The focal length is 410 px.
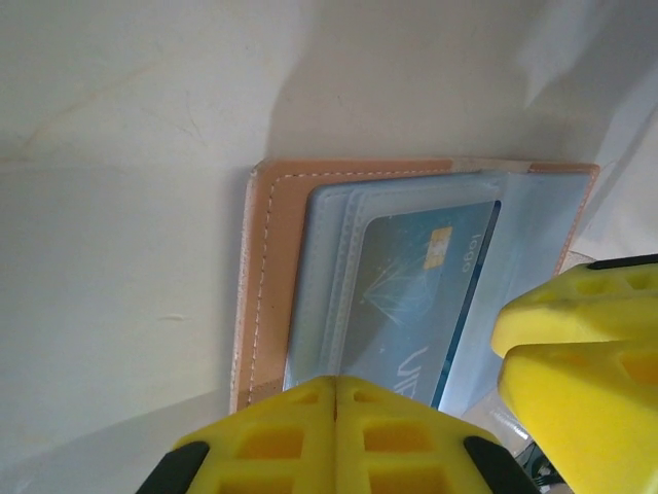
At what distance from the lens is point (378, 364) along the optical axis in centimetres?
10.8

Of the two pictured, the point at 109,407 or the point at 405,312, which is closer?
the point at 109,407

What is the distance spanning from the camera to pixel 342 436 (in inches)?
2.55

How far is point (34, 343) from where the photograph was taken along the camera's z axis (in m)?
0.06

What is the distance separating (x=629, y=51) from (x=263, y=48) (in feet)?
0.53

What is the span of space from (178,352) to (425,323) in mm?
69

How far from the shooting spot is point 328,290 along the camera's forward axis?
8.6cm

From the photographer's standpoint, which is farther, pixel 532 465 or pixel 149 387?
pixel 532 465

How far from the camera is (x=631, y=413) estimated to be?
0.247 ft

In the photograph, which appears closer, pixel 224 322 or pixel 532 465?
pixel 224 322

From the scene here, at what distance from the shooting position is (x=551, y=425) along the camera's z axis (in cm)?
9.1

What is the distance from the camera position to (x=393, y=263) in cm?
9.6

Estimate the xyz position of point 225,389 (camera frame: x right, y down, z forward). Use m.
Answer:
(-0.023, 0.032, 0.090)

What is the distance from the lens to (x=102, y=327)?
0.07m

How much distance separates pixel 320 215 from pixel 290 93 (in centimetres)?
2.3

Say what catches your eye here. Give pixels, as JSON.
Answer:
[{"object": "grey transparent pocket", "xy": [327, 258]}]

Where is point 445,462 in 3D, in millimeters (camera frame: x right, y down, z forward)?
(17, 31, 58)

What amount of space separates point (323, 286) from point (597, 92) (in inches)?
5.47
